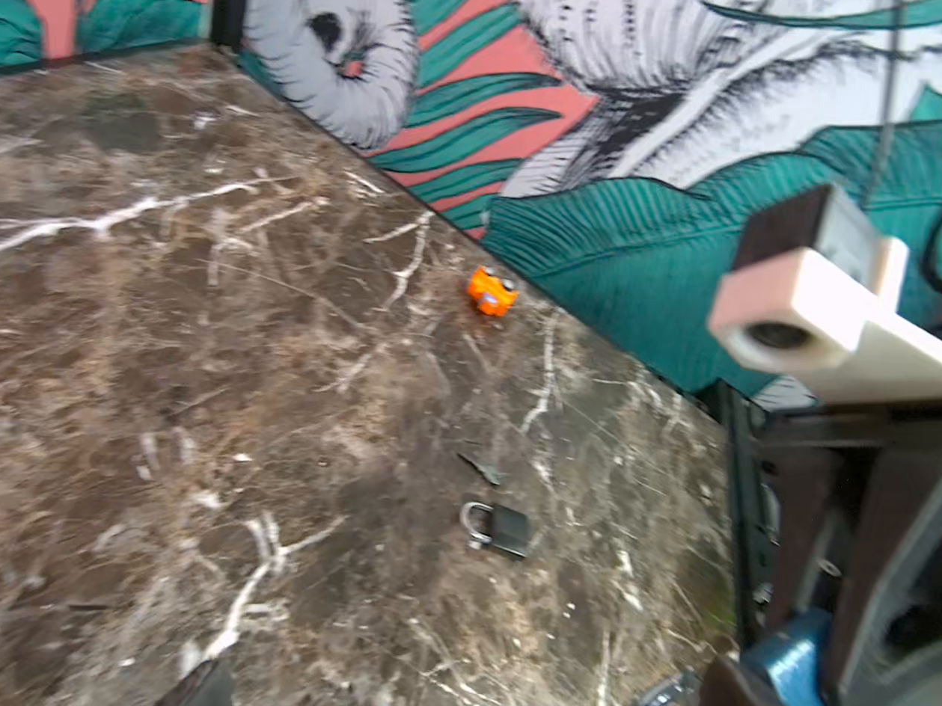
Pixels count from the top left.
To grab the small dark padlock at column 497, row 530 from the side while staying clear of the held blue padlock at column 788, row 662, approach from its left or right side, camera's view?

Left.

If the image were rotated 180 degrees, which side of the held blue padlock at column 788, row 662 would the small dark padlock at column 497, row 530 be on, right or left?

Right.

